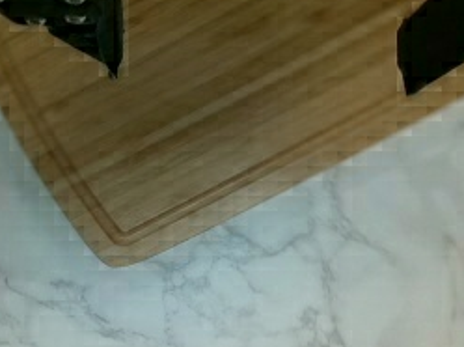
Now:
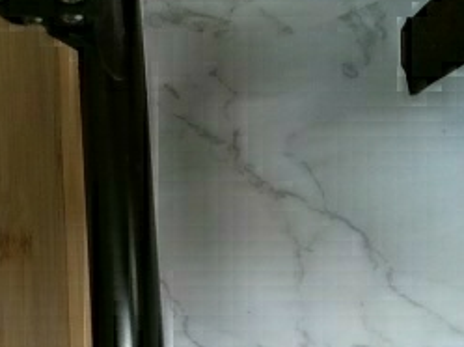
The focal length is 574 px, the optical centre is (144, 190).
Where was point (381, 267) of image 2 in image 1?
[1, 277]
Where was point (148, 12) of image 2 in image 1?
out of view
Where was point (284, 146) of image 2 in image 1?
out of view
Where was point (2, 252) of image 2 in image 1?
out of view
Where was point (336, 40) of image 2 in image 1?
out of view
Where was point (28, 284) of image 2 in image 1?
out of view
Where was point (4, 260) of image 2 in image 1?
out of view
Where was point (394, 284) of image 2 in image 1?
[9, 285]
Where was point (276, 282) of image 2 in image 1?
out of view
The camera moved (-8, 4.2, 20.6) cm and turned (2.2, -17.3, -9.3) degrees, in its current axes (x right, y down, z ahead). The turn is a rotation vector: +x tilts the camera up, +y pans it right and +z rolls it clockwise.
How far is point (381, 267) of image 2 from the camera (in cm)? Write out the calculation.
Same point in image 1: (1, 277)
Lens distortion: small
Corrected for the turn = (1, 277) rotated by (-2.2, 17.3, 9.3) degrees = (163, 287)
Parallax in x = 163 − 381 = -218 px
Pixels from centre = 163 − 144 = 19 px
Depth = (focal length × move right − pixels from centre × move ahead) / parallax = (574 × (-8) − 19 × 20.6) / (-218) = (-4592 − 391.4) / (-218) = -4983.4 / (-218) = 22.9 cm
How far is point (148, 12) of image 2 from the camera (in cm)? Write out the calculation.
Same point in image 1: out of view, so can't triangulate
Estimated depth ≈ 27.9 cm
